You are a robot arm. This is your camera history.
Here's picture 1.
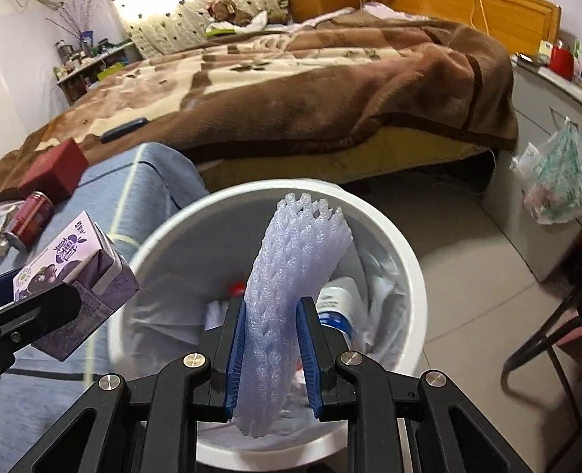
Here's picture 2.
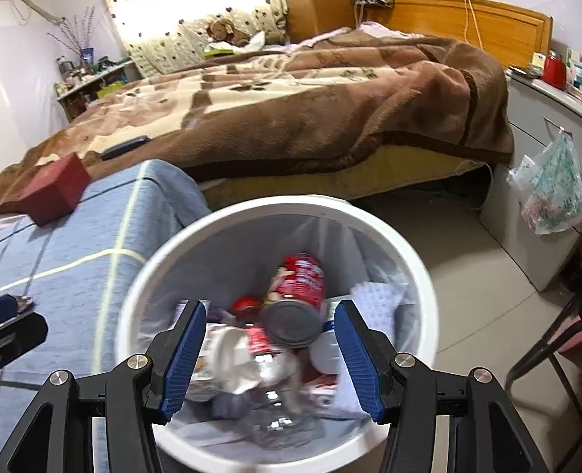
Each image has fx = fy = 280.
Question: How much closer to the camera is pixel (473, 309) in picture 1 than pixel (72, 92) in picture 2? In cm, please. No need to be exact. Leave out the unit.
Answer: 94

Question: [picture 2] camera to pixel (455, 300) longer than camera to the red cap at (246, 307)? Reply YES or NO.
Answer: YES.

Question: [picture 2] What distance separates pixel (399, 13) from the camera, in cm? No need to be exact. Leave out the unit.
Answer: 120

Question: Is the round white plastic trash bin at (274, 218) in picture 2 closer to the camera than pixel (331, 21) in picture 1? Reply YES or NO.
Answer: YES.

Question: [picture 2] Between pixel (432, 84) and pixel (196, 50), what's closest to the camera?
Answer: pixel (432, 84)

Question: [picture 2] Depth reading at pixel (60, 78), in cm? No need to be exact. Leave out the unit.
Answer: 154

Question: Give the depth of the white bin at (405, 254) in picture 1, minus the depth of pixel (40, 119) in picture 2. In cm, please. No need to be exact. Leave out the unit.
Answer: -113

